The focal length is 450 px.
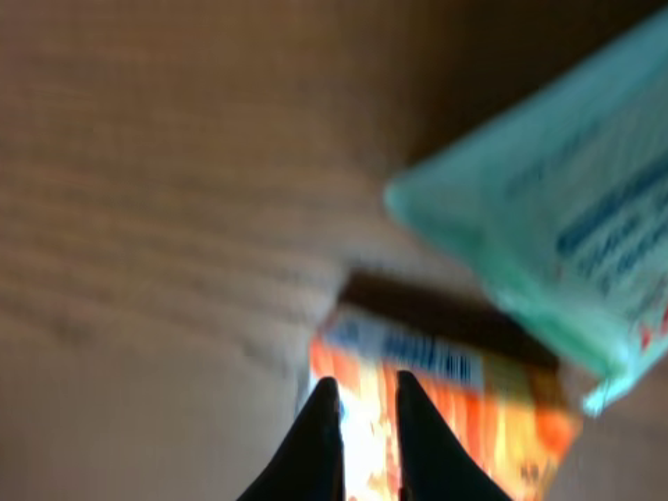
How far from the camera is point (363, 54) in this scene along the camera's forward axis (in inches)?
4.89

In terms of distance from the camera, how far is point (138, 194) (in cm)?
15.6

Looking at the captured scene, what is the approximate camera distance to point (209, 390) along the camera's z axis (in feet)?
0.557

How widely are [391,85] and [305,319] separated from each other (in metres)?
0.078

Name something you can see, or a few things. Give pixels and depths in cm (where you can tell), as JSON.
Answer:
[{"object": "teal packet", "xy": [639, 209]}, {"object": "orange packet", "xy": [473, 376], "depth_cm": 11.6}]

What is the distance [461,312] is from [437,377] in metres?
0.026

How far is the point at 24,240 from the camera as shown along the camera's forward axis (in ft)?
0.574

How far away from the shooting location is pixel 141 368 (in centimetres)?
17.6

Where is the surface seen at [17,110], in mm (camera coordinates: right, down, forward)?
(-110, -49, 161)

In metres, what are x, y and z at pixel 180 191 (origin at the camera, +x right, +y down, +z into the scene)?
(-0.050, -0.020, 0.151)

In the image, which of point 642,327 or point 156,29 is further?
point 156,29

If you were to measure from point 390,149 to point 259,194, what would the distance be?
0.044m

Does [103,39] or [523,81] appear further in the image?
[103,39]

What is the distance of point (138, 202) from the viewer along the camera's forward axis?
15.7 centimetres

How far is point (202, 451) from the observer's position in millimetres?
179

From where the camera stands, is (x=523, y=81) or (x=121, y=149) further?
(x=121, y=149)

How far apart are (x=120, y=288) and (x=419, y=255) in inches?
4.32

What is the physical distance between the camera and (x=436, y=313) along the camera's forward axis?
0.138 m
